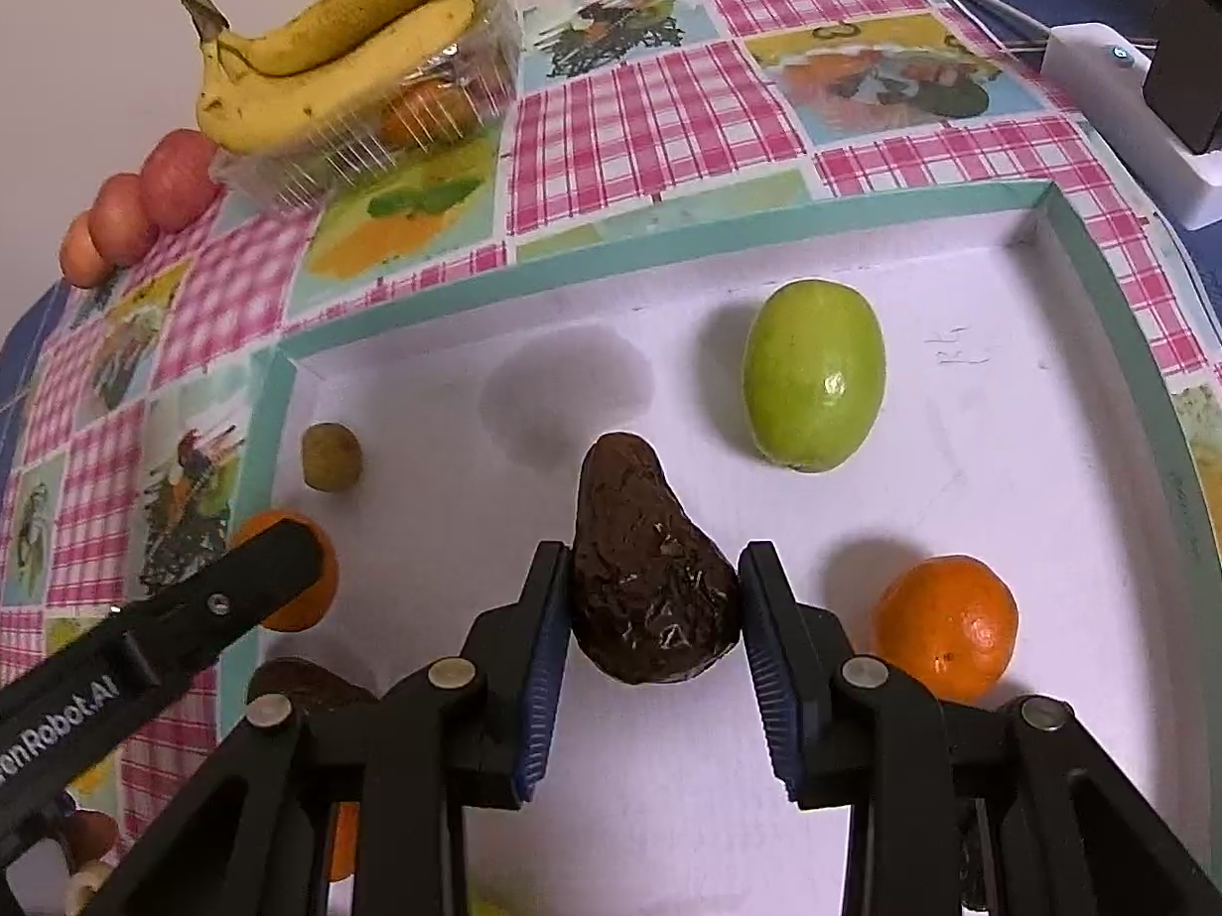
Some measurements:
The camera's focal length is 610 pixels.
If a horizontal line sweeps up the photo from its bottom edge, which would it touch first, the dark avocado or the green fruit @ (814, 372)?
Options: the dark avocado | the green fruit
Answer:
the dark avocado
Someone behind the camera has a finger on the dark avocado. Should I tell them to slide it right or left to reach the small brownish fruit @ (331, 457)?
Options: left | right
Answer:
left
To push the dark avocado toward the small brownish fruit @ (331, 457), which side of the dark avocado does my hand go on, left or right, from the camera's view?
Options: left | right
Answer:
right
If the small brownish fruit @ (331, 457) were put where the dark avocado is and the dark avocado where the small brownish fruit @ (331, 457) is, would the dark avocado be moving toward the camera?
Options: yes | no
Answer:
no
